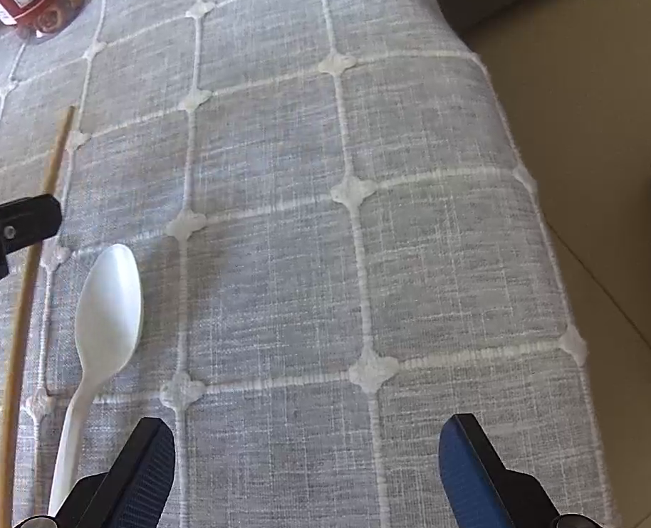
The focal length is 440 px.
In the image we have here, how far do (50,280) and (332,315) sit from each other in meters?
0.138

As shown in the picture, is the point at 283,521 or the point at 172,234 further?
the point at 172,234

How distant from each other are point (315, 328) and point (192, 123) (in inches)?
4.77

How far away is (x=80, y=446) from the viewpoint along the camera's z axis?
185mm

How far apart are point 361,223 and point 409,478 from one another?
0.095 metres

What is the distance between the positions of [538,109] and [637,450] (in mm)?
384

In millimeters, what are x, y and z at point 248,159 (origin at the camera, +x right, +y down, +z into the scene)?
(-33, -46, 222)

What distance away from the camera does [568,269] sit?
1.590 feet

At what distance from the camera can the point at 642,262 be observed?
465 millimetres

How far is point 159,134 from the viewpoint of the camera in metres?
0.241

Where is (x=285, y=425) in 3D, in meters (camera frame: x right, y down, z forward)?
(-0.014, 0.056, 0.174)

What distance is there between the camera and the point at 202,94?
0.798ft

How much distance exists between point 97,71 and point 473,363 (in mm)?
259

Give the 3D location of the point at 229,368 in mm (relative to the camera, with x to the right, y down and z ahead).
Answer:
(-35, 39, 187)

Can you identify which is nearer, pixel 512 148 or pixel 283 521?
pixel 283 521

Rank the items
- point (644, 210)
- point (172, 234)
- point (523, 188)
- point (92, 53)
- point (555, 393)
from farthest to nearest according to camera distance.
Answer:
1. point (644, 210)
2. point (92, 53)
3. point (172, 234)
4. point (523, 188)
5. point (555, 393)

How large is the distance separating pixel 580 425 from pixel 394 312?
0.076 m

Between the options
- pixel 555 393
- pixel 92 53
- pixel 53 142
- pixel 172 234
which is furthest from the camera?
pixel 92 53

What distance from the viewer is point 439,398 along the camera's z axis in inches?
6.50

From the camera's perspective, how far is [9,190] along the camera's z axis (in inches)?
10.06

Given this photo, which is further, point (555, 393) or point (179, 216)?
point (179, 216)

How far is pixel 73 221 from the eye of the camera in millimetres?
233

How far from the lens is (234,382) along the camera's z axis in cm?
18.4
